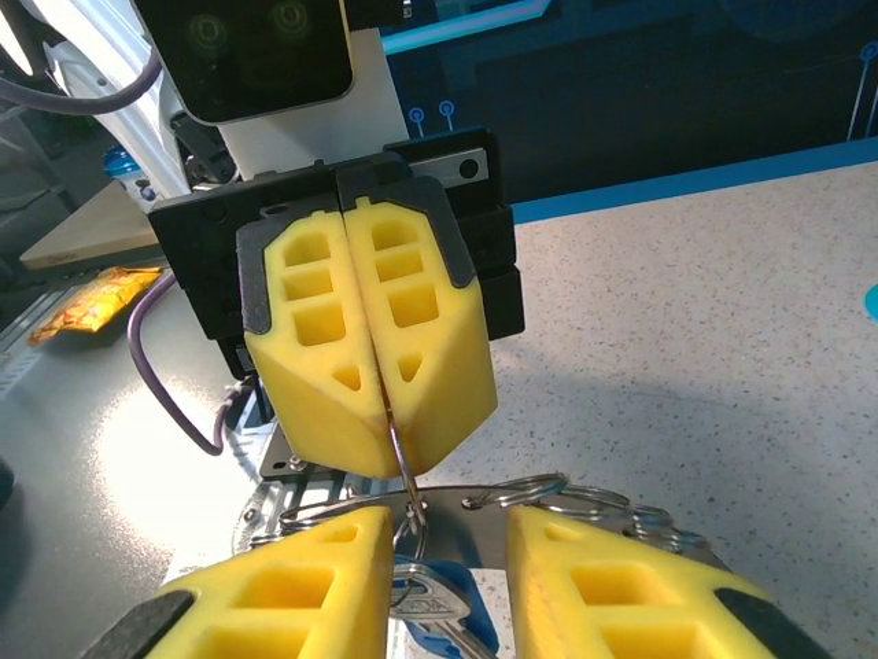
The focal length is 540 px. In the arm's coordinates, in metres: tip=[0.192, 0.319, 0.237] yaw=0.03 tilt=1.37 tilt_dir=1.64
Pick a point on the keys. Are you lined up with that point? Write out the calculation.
Keys: at (431, 602)
Spot straight below the gripper: (480, 616)
Error right in the picture ≈ -0.011 m
Error up in the picture ≈ 0.003 m
Picture right, in the arm's axes = (cos(yaw), sin(yaw)) = (cos(0.03), sin(0.03)) = (1.000, 0.030)
Picture up, in the arm's axes = (-sin(yaw), cos(yaw)) = (-0.030, 1.000)
Move = error right · picture right + error up · picture up = -0.011 · (1.000, 0.030) + 0.003 · (-0.030, 1.000) = (-0.011, 0.003) m
Target = tip + move = (0.192, 0.319) + (-0.011, 0.003) = (0.181, 0.322) m
Distance to move = √((-0.011)² + 0.003²) = 0.011 m
Lined up (within 0.02 m)? 0.011 < 0.02, so yes
